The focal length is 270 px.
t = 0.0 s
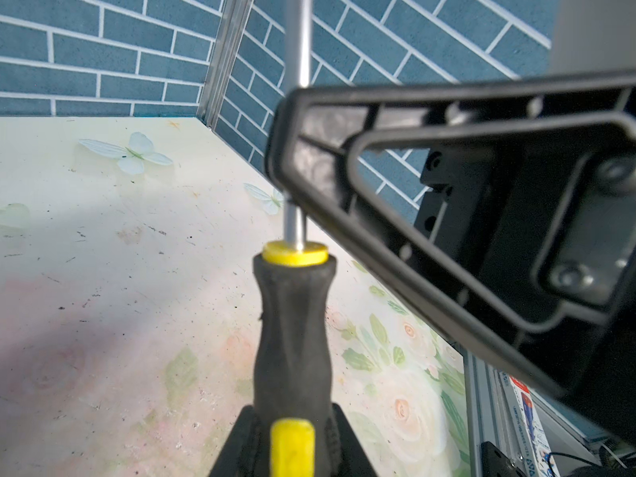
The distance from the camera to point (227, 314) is 0.286 metres.
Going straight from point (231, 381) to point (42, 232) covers 0.226 metres.
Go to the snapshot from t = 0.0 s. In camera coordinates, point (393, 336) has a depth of 0.430 metres.
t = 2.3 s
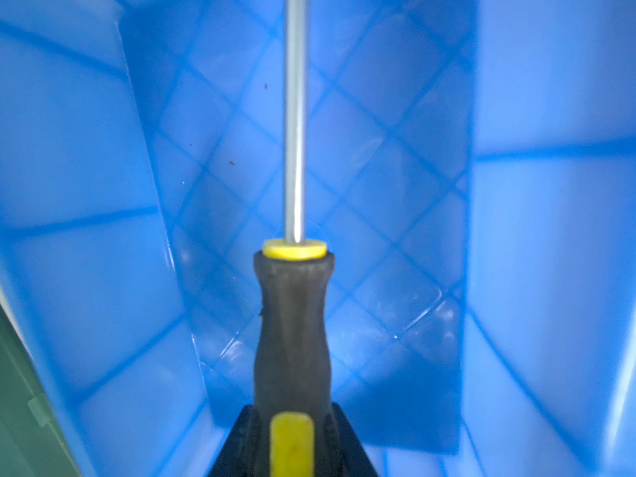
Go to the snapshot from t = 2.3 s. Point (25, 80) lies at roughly 0.063 metres from the camera.
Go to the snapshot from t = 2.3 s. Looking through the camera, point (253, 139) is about 0.096 metres away.
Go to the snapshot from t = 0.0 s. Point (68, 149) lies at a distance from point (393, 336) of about 0.513 metres.
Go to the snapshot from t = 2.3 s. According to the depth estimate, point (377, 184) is 0.094 metres from the camera.
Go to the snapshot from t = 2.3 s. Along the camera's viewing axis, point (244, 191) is 0.101 metres out.
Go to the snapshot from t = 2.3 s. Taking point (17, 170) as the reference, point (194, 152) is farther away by 0.040 metres.
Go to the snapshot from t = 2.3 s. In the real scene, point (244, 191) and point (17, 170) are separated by 0.062 metres, point to point.
